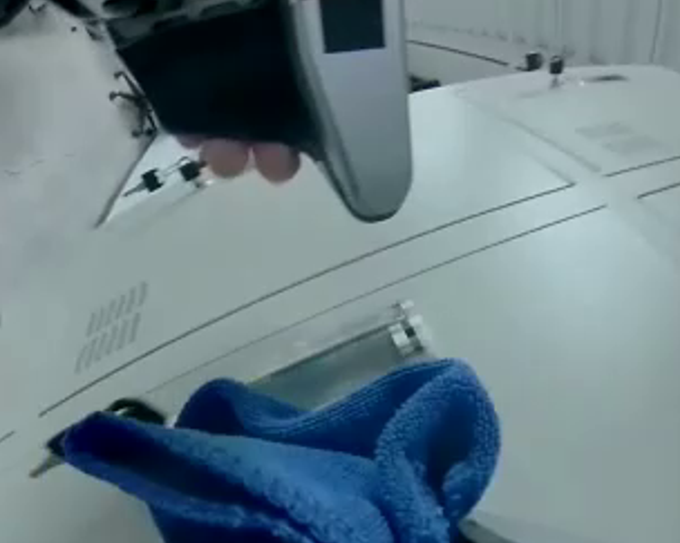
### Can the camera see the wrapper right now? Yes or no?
no

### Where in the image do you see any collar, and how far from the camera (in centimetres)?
I can't tell, because I don't see any collar.

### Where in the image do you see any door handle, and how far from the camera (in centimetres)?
381,338, 15.6 cm

